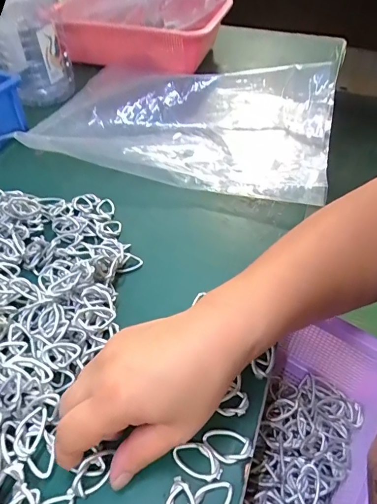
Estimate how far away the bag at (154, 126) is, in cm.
51.4
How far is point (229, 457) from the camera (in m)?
0.248
